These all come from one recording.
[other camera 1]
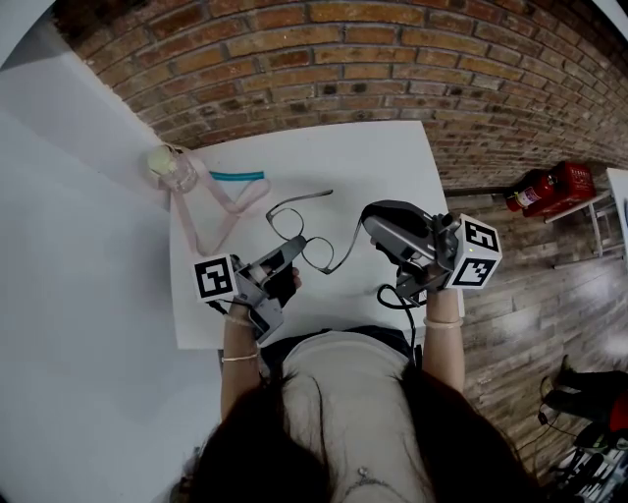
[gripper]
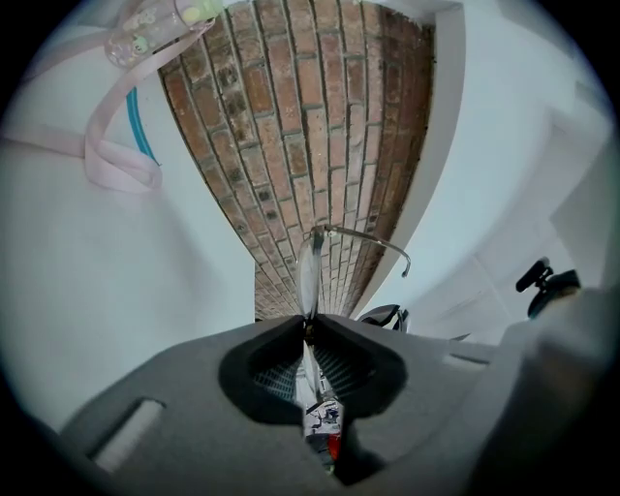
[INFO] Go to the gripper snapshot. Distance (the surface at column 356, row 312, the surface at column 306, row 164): 188 centimeters
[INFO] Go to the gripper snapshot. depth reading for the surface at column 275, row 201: 45 centimeters
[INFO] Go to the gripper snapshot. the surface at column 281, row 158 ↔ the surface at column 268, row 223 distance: 23 centimeters
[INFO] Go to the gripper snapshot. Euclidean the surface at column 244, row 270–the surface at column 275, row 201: 28 centimeters
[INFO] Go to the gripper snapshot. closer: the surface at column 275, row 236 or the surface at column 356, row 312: The surface at column 275, row 236
